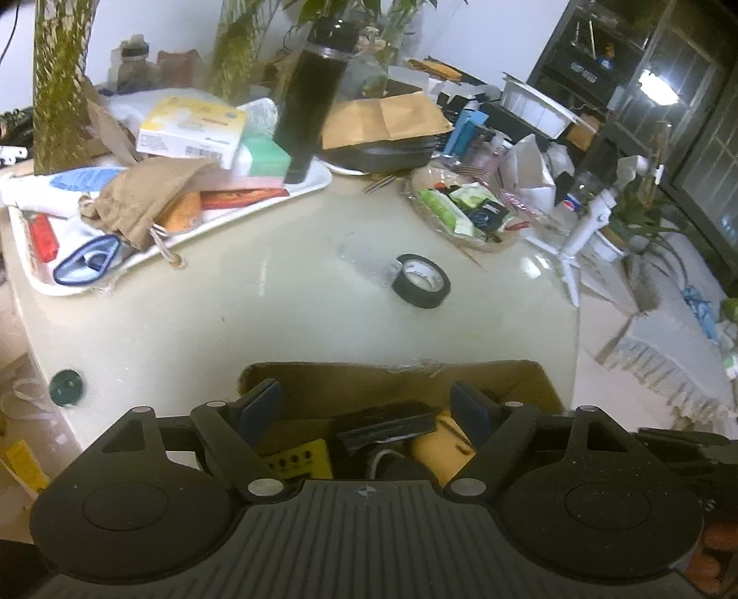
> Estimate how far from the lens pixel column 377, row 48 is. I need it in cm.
42.0 centimetres
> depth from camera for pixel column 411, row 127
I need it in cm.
47.7 centimetres
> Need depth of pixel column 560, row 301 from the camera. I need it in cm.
53.4 centimetres
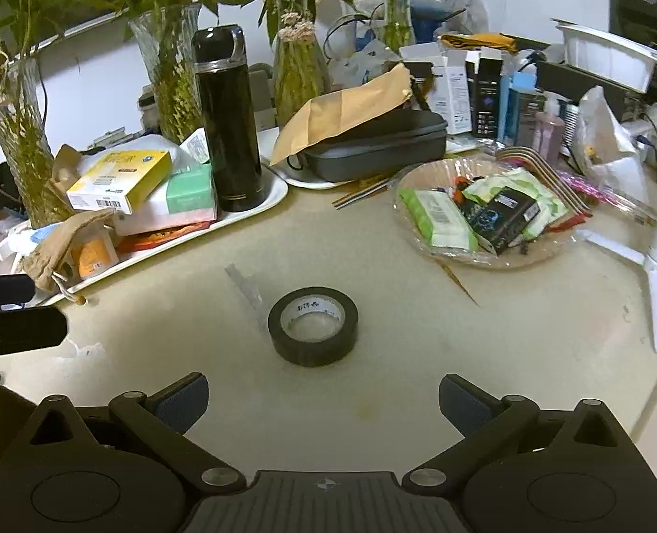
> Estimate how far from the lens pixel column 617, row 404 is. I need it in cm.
20.5 centimetres
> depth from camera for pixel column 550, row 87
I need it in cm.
51.1 centimetres
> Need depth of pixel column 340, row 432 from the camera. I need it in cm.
22.4 centimetres
